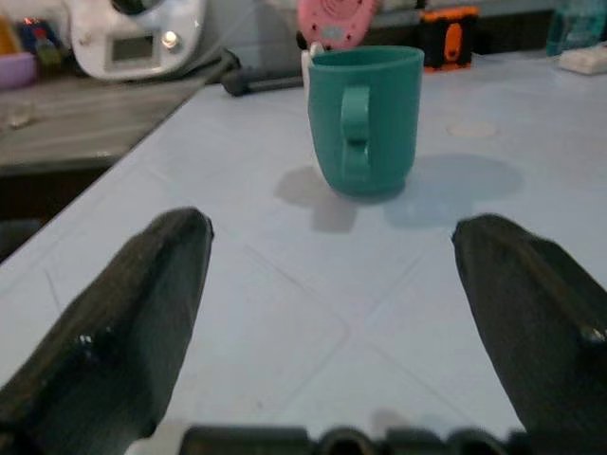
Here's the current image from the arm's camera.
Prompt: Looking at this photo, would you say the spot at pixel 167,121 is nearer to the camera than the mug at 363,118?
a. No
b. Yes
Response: a. No

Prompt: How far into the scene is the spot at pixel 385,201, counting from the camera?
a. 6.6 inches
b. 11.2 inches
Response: b. 11.2 inches

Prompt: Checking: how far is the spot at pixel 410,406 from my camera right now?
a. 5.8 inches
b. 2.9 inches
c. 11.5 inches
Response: a. 5.8 inches

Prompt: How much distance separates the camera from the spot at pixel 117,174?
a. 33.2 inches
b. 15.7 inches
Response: b. 15.7 inches

